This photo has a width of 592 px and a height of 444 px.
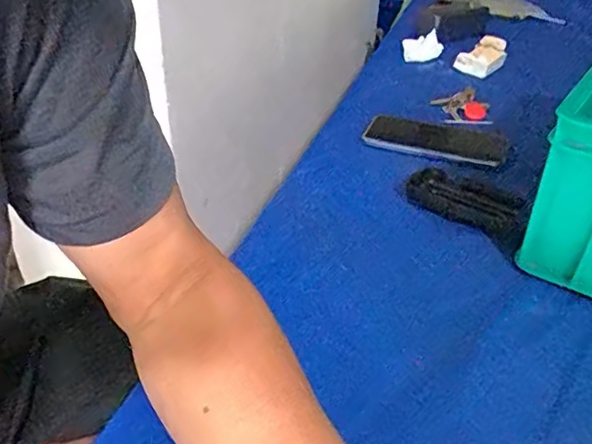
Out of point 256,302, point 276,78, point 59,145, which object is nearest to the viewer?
point 59,145

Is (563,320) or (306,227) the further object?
(306,227)

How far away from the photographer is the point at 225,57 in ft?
5.136

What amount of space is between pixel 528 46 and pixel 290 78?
0.616 m

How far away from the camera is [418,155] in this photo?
2.158ft

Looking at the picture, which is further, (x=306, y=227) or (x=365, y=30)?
(x=365, y=30)

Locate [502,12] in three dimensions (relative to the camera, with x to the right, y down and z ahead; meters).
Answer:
(0.453, -0.459, 1.248)

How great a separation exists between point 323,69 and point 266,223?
1.072 metres

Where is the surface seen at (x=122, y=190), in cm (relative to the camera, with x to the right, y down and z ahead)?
(-9.0, -1.6, 29.7)

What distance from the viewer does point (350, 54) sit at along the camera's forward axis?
177.1 centimetres

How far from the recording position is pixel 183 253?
35.4 centimetres

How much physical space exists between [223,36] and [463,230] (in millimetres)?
1161

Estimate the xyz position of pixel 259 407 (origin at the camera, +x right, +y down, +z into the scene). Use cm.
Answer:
(-1.9, 9.8, 30.3)

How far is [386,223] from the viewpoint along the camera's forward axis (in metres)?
0.624

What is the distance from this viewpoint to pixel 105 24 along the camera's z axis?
0.261 meters

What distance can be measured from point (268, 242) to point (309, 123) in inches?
35.20

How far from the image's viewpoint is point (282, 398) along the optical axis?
30.5cm

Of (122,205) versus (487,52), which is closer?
(122,205)

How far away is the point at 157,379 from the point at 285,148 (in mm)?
1206

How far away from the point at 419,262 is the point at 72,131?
404mm

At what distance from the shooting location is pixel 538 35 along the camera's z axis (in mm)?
1185

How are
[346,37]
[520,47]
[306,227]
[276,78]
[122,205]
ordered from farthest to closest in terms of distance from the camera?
[346,37] > [276,78] > [520,47] > [306,227] > [122,205]

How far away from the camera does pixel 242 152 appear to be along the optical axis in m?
1.540
